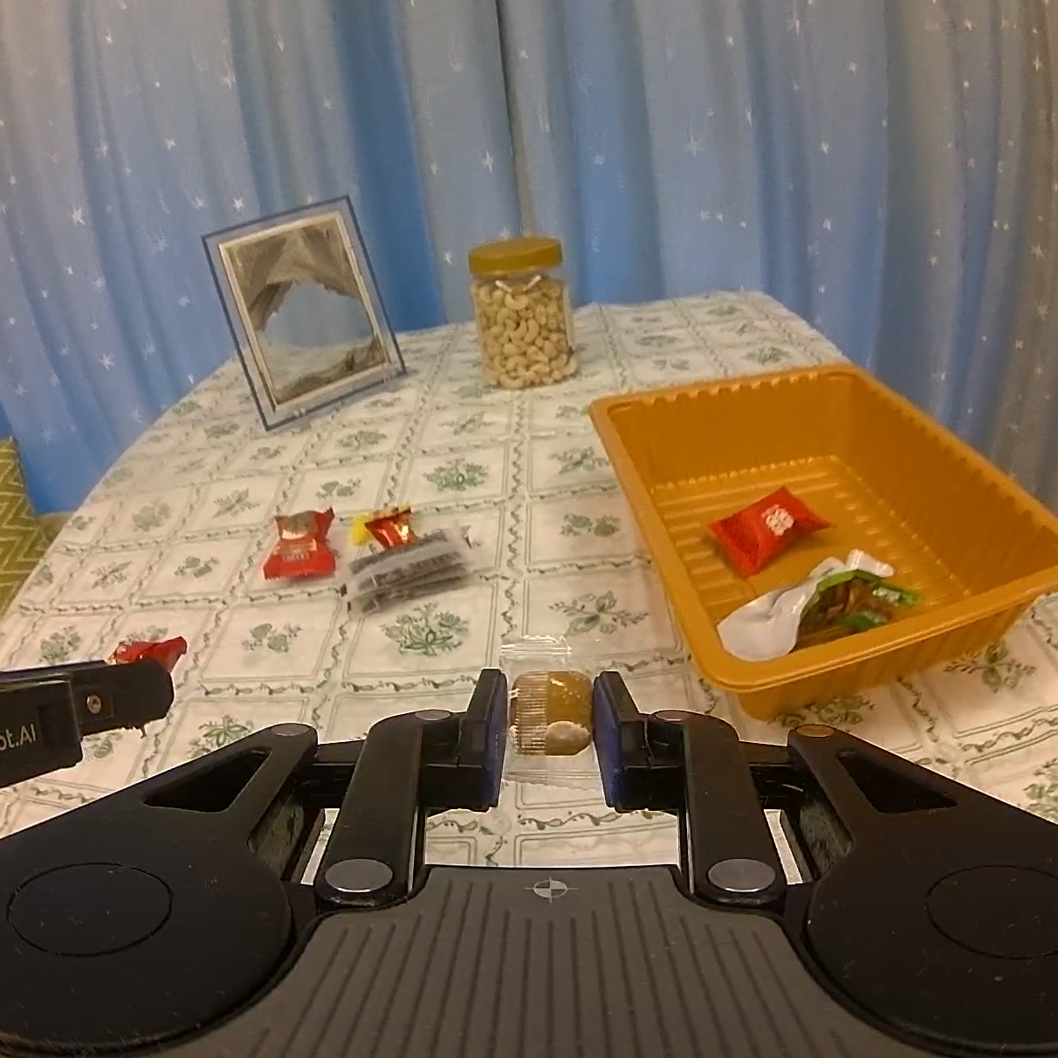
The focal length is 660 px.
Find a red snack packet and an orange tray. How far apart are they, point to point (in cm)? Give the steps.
Red snack packet: at (766, 527), depth ≈ 37.1 cm
Orange tray: at (907, 491), depth ≈ 38.3 cm
Gap across the image ≈ 10.9 cm
Depth gap = 38.3 - 37.1 = 1.2 cm
Distance = √(gap across the image² + depth gap²) = √(10.9² + 1.2²) = 11.0 cm
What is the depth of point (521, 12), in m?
0.654
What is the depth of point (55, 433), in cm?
101.5
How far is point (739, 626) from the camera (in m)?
0.285
